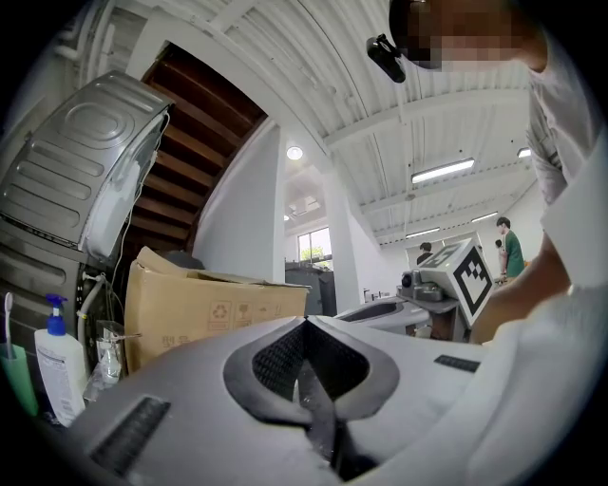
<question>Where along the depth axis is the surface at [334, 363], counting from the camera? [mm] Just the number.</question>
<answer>66</answer>
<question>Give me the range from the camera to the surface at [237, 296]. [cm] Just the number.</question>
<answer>31.9</answer>
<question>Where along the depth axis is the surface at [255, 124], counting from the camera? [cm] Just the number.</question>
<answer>127.0</answer>
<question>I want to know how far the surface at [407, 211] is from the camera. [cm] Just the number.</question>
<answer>318.0</answer>
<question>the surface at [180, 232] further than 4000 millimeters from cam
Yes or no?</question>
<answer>no</answer>
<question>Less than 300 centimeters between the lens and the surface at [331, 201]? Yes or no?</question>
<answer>yes</answer>
